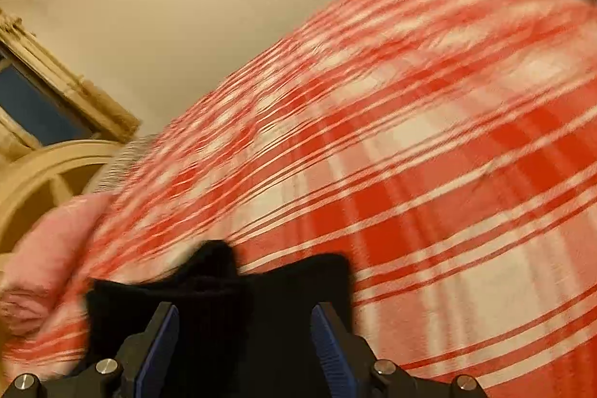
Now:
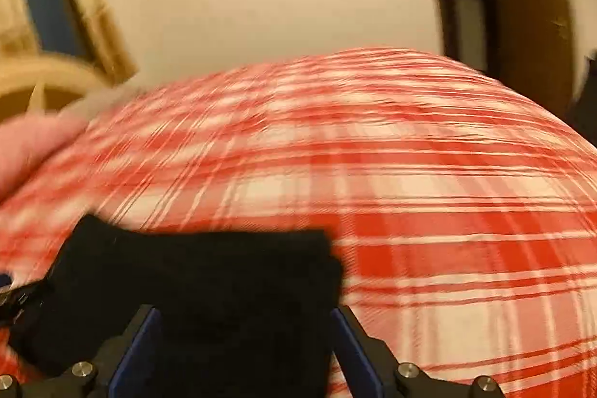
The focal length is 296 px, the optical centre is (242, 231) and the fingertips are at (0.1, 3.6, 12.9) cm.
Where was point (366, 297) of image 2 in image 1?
[381, 288]
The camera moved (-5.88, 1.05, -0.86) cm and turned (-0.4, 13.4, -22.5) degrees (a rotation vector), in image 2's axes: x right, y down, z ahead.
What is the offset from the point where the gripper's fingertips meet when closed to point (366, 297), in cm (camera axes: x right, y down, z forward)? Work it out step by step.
Match in image 1: (381, 288)
Lens distortion: large, but it mostly cancels out here
Without the rotation = (381, 288) rotated by (0.4, -13.4, 22.5) degrees = (276, 315)
Parallax in x = 276 − 366 = -90 px
Pixels from centre = 276 − 242 = 34 px
Depth = (focal length × move right − pixels from centre × move ahead) ÷ parallax = (296 × (-5.88) − 34 × (-0.86)) ÷ (-90) = (-1740.48 − (-29.24)) ÷ (-90) = -1711.24 ÷ (-90) = 19.0 cm
Right of the camera ≈ 8.6 cm
Down from the camera ≈ 4.6 cm
From the fingertips = (right, down, depth) − fingertips = (8.6, 4.6, 19.0) − (0.1, 3.6, 12.9) = (8.5, 1.0, 6.1) cm
Between the fingers? no
